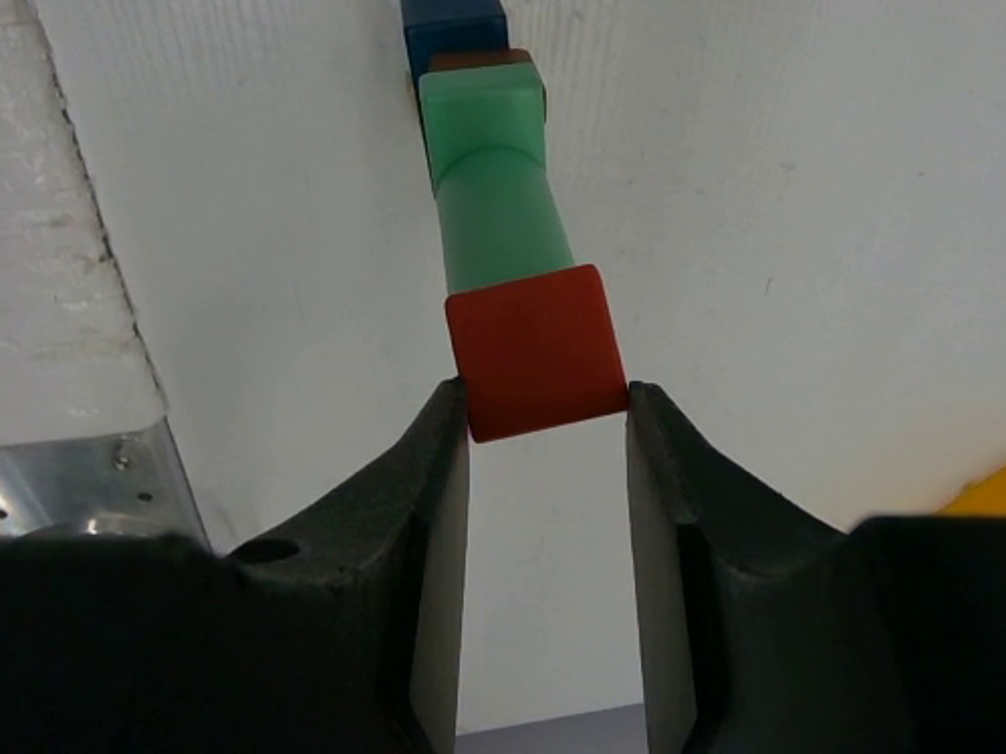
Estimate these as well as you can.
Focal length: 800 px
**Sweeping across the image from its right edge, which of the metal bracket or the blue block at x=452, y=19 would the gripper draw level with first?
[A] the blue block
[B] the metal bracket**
A

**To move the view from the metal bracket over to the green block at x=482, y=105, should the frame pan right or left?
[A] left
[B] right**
B

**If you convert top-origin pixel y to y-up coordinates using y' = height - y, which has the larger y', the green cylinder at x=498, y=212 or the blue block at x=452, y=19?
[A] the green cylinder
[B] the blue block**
B

